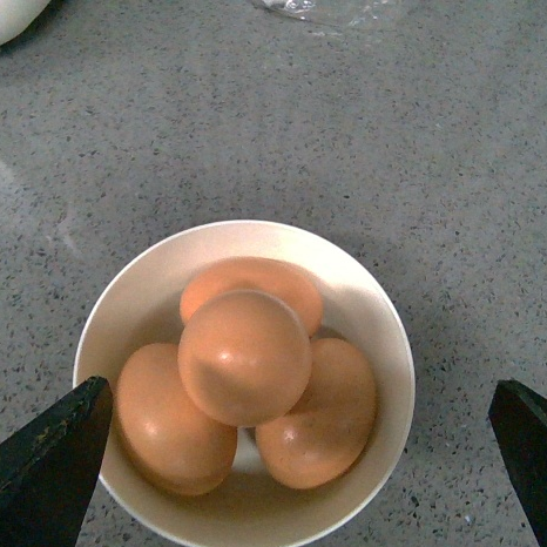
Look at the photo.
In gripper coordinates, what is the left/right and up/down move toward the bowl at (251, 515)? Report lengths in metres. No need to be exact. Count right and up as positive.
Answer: [-0.01, -0.07]
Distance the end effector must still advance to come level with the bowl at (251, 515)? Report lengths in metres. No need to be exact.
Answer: 0.02
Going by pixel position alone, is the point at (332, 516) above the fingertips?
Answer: no
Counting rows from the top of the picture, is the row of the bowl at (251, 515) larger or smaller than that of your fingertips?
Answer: larger
